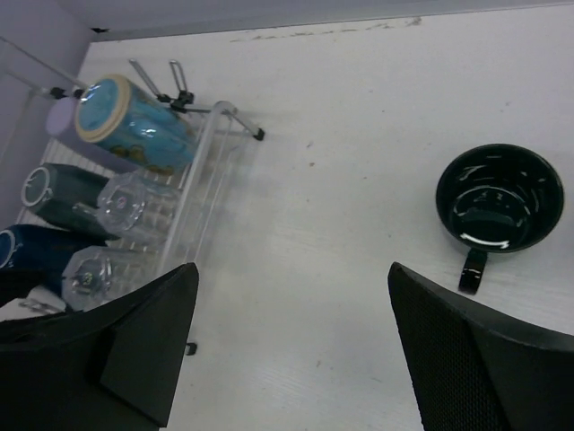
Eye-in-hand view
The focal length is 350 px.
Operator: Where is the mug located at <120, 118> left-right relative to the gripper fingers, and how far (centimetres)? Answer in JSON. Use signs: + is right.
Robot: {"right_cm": -18.0}
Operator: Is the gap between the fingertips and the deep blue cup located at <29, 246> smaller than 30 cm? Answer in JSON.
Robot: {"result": false}
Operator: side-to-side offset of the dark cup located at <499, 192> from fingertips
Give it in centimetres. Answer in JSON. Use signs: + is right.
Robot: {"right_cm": 18.8}
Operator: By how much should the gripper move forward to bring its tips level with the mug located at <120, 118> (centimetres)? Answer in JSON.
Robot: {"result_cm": 23.4}
